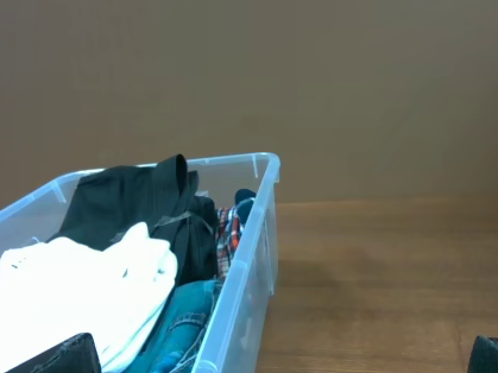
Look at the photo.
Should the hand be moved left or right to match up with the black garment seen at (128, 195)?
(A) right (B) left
(B)

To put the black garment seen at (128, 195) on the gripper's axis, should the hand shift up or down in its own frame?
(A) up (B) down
(B)

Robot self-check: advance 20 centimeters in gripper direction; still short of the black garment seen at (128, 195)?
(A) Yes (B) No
(A)

